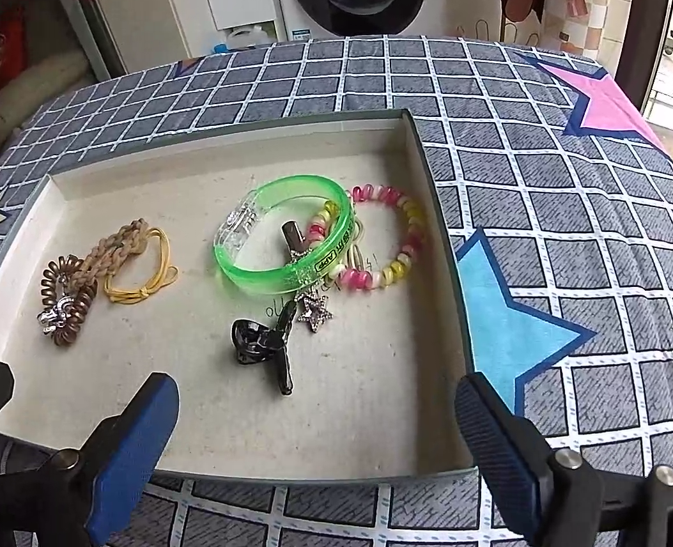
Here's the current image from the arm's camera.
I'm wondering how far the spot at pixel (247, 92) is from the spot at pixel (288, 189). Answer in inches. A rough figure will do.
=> 7 inches
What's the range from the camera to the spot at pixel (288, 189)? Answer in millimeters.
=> 226 millimeters
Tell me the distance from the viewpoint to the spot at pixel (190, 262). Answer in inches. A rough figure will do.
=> 9 inches
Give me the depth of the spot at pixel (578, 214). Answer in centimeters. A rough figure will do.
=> 21 centimeters
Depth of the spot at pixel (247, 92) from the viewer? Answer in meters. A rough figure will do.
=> 0.34 meters
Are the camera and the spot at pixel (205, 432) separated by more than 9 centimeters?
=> yes
